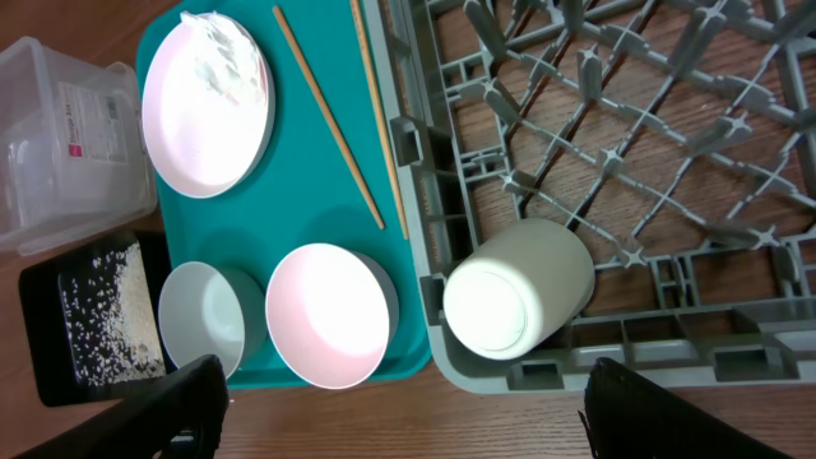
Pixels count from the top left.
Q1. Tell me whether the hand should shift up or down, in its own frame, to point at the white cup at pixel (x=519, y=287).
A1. Down.

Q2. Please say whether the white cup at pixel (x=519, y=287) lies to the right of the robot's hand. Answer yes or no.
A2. Yes.

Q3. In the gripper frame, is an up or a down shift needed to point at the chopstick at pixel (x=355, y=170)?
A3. Down.

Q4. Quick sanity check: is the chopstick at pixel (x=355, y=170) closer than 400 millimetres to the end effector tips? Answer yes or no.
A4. Yes.

